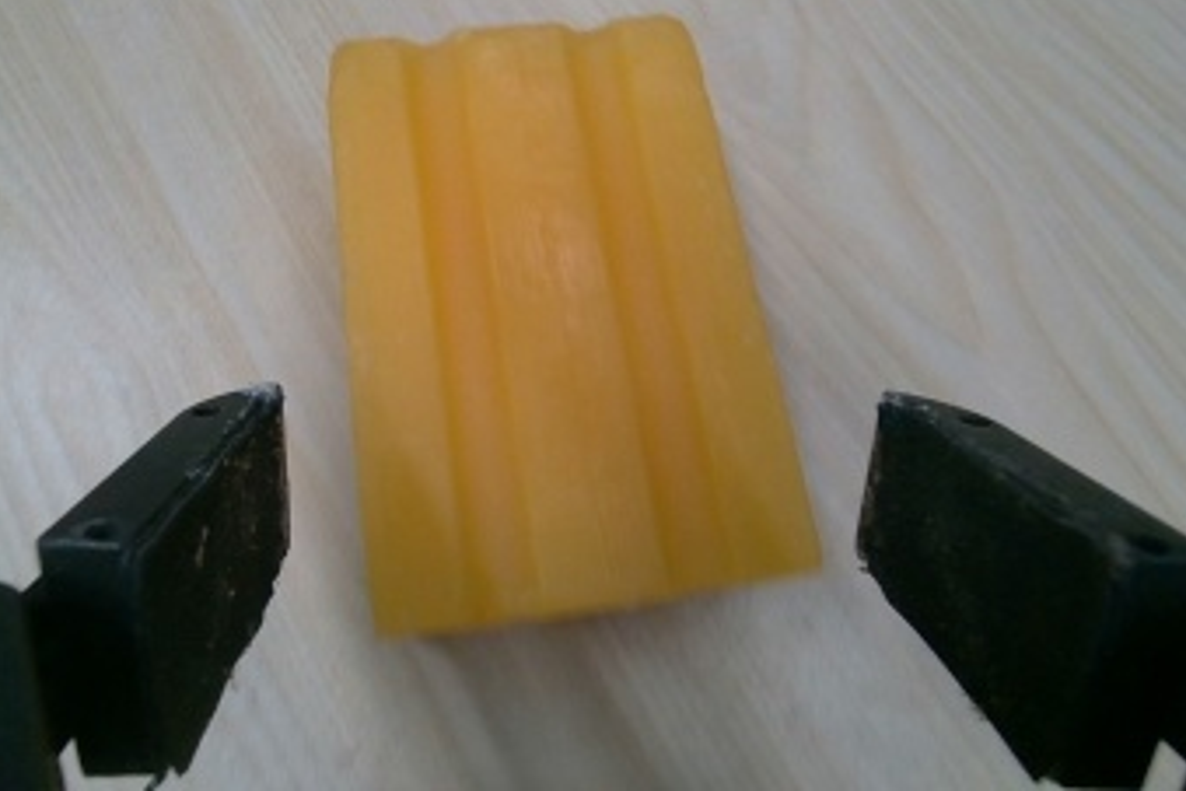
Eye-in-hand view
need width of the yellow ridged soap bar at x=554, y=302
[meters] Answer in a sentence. The span of the yellow ridged soap bar at x=554, y=302 from edge to edge is 0.070m.
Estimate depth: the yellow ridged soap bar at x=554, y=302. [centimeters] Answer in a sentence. The yellow ridged soap bar at x=554, y=302 is at a depth of 12.9cm.
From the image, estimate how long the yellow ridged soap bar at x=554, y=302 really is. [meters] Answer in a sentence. At full length, the yellow ridged soap bar at x=554, y=302 measures close to 0.106m.
